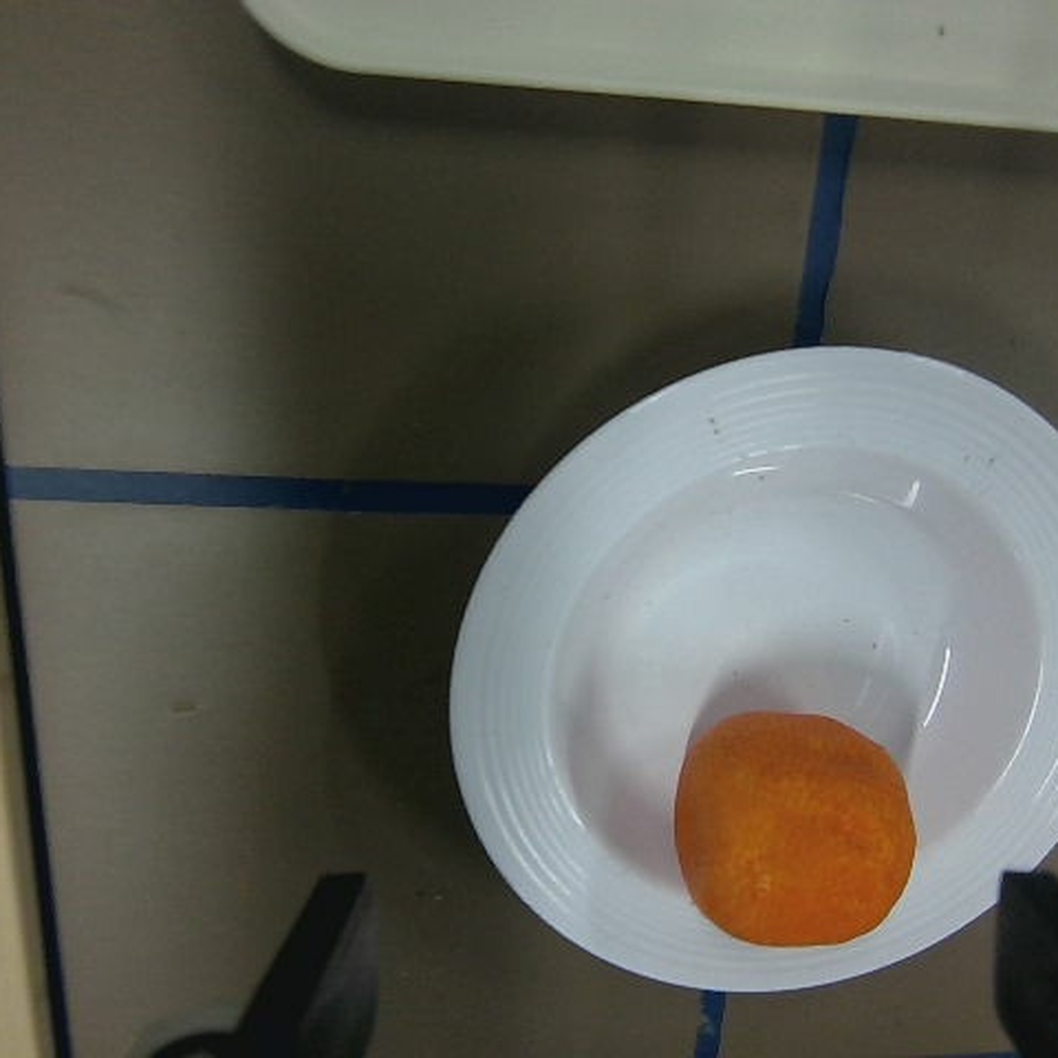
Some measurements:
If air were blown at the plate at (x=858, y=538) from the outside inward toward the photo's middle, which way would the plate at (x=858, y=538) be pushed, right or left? Left
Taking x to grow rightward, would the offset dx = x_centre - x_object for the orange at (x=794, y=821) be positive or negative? Negative
